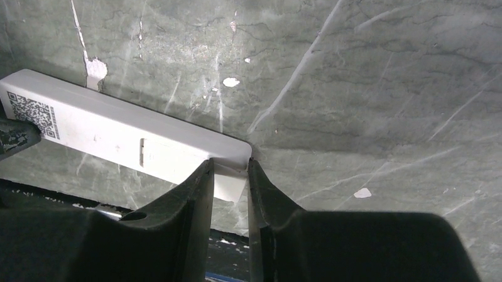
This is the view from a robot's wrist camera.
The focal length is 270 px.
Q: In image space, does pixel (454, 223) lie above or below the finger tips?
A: below
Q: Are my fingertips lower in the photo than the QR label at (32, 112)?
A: yes
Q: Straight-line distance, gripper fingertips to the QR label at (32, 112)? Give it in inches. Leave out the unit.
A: 5
